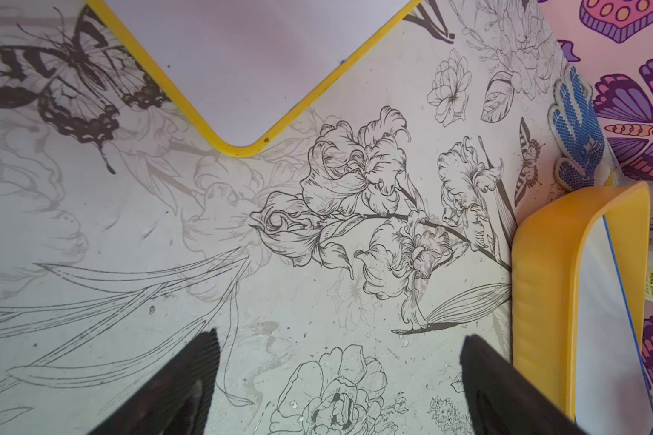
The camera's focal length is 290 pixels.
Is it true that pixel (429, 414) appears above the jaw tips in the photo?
no
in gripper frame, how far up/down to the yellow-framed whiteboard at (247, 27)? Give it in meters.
0.091 up
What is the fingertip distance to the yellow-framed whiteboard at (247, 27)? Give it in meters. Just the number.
0.164
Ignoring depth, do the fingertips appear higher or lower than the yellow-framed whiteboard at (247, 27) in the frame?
lower
